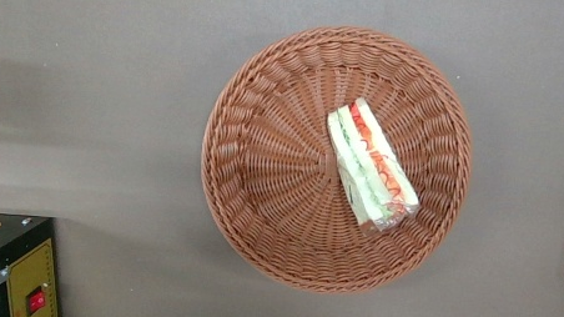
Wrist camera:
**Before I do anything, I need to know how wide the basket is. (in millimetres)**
around 289 millimetres

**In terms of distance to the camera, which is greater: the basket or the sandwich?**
the basket

